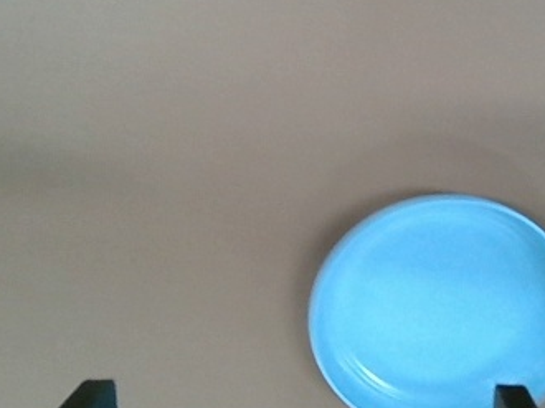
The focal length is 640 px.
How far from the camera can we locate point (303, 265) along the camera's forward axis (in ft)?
1.594

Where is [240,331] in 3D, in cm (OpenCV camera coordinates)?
(-2.3, 9.8, 51.1)

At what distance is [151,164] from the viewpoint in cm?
47.4

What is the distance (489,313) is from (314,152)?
0.181 meters

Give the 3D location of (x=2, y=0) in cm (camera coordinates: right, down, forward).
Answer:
(-18.1, -13.8, 44.8)

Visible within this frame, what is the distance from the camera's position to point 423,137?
443 mm

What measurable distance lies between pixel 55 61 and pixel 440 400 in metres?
0.380

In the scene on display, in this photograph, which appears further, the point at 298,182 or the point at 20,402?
the point at 20,402

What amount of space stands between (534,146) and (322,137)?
0.151 m

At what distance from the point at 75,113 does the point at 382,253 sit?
0.794 feet

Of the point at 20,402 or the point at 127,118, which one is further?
the point at 20,402

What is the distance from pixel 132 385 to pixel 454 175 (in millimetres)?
305

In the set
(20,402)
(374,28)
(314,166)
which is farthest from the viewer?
(20,402)

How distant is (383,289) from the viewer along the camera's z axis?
0.480 meters

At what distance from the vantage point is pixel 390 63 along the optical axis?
0.429 metres

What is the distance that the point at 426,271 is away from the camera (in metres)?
0.471

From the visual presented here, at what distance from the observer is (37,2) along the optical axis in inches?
17.53

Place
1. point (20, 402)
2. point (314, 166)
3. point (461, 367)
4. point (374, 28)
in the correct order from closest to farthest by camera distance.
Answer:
point (374, 28)
point (314, 166)
point (461, 367)
point (20, 402)

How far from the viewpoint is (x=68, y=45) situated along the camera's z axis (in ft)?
1.485

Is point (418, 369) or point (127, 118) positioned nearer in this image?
point (127, 118)

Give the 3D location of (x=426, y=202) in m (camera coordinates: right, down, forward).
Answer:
(0.110, -0.001, 0.444)

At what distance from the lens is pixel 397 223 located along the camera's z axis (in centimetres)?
45.9

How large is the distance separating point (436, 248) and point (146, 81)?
0.786ft
